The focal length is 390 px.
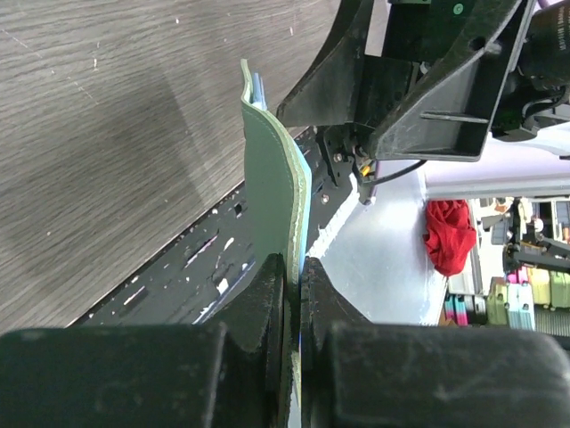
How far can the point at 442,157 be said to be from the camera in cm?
22.3

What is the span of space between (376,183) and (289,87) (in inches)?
6.24

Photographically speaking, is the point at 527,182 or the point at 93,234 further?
the point at 527,182

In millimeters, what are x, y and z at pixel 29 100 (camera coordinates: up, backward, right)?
(56, -193, -126)

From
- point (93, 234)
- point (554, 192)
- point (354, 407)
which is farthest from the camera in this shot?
point (554, 192)

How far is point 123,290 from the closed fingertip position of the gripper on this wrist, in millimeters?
131

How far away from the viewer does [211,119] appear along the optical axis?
0.30 meters

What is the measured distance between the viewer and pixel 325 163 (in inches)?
17.36

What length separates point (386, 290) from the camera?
0.60 m

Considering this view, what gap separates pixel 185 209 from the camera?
0.27 m

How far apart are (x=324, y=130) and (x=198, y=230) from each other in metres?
0.21

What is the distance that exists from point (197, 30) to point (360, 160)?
27.7cm

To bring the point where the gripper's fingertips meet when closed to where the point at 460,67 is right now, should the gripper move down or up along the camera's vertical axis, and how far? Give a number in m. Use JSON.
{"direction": "up", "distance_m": 0.096}

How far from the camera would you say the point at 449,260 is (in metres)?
0.80

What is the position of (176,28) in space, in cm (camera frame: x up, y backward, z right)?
(13.0, -27.1, -7.6)

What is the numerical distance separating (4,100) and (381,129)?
182 mm

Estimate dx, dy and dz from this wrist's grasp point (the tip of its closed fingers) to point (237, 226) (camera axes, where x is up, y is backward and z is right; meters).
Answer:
(0.009, -0.170, -0.041)

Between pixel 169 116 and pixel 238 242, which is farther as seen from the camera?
pixel 238 242

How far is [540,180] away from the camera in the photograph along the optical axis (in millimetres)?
710

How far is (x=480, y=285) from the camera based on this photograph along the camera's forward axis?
52.23 inches

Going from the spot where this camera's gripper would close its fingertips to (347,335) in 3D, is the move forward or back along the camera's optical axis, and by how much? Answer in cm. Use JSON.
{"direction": "back", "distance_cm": 11.7}

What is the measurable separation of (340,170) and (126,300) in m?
0.30

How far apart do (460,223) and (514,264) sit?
2.071ft

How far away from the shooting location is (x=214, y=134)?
0.981 feet

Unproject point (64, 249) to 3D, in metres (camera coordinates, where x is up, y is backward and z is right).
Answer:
(-0.019, -0.204, -0.116)

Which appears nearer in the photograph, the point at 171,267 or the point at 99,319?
the point at 99,319

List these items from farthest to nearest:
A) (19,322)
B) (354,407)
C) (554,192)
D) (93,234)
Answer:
(554,192)
(93,234)
(19,322)
(354,407)
